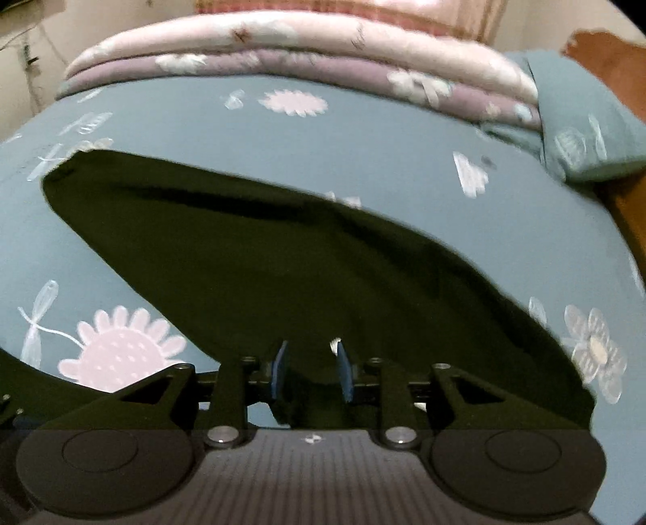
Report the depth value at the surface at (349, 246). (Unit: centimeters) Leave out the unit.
33
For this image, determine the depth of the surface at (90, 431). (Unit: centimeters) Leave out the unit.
5
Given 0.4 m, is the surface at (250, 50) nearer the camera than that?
No
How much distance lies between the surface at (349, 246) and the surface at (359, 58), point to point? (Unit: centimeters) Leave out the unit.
63
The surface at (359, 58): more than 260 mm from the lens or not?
Yes
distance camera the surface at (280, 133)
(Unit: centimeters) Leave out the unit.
49
